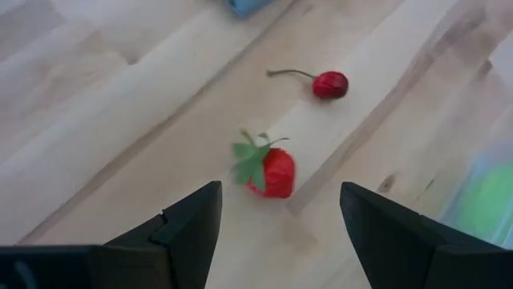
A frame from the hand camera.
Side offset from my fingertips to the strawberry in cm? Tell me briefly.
For the strawberry: 0.4cm to the left.

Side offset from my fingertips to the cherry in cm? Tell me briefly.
For the cherry: 3.7cm to the right.

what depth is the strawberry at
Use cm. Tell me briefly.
14.9cm, roughly.

